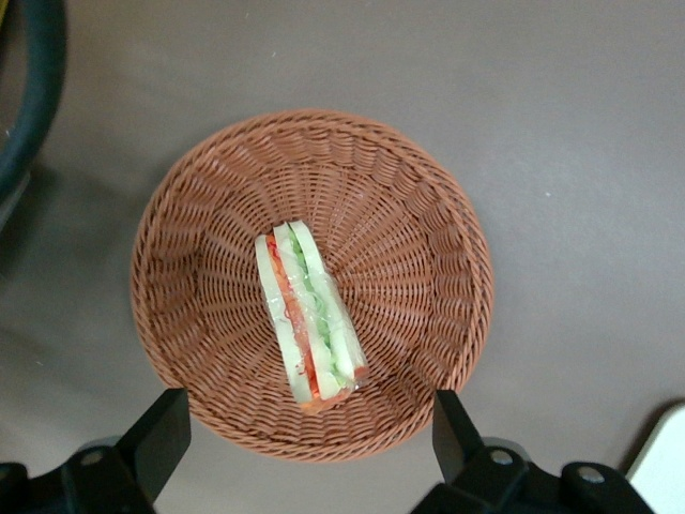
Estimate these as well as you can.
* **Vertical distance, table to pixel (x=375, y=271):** 0.7 inches
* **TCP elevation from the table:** 8.8 inches
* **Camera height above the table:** 14.8 inches
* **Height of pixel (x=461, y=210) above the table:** 2.2 inches
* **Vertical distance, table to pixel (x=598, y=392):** 0.0 inches
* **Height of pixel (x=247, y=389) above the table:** 0.8 inches
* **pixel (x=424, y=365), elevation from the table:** 1.2 inches
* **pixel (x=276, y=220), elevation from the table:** 0.6 inches
